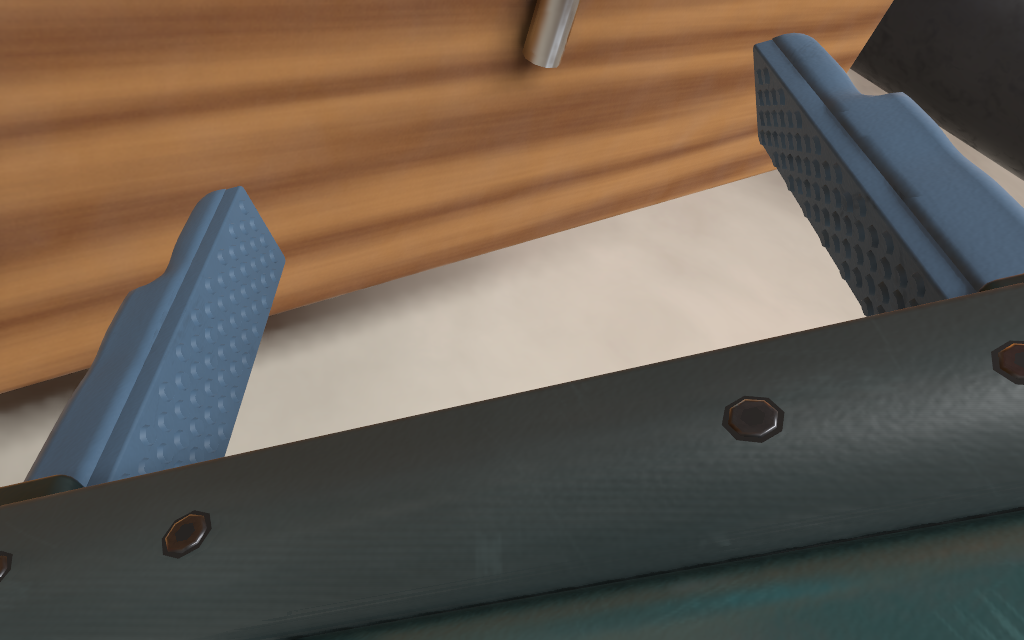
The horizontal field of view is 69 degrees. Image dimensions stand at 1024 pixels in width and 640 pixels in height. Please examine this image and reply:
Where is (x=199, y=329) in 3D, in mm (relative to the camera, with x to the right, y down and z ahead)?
(-52, 2, 123)

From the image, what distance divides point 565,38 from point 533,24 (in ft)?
0.06

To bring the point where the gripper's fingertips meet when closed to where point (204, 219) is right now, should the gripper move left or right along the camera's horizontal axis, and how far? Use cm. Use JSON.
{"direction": "left", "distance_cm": 5.6}

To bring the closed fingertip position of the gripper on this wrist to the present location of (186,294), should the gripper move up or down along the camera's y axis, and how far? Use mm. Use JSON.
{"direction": "down", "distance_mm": 28}

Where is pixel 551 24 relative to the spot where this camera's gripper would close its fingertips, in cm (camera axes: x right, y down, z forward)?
(2.3, -12.2, 23.9)

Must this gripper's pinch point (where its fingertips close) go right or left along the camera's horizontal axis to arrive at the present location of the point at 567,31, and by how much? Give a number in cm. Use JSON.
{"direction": "right", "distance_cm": 3.2}

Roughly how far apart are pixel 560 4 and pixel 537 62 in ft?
0.11

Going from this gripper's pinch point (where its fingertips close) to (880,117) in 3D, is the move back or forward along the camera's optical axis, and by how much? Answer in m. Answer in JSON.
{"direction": "back", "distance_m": 0.043}

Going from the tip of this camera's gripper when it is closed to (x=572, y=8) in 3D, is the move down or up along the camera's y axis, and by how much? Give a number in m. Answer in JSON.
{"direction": "up", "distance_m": 0.129}

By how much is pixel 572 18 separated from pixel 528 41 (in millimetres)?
27

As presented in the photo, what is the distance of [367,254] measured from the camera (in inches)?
17.83

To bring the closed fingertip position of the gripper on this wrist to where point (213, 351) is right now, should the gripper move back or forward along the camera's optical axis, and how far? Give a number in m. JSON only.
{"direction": "back", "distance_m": 0.024}

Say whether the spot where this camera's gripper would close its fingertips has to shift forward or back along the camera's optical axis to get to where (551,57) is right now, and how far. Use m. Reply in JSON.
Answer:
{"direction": "forward", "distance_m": 0.252}

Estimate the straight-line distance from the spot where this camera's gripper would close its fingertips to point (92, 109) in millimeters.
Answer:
216

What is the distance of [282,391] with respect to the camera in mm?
1007

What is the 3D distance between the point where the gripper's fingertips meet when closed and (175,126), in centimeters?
22.1

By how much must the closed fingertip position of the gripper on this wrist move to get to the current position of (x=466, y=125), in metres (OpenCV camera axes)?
(-0.023, -0.080, 0.279)

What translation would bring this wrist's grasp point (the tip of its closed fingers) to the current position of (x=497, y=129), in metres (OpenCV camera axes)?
(-0.006, -0.083, 0.299)

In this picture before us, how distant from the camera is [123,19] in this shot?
271mm

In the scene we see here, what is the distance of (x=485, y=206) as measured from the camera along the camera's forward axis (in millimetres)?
496
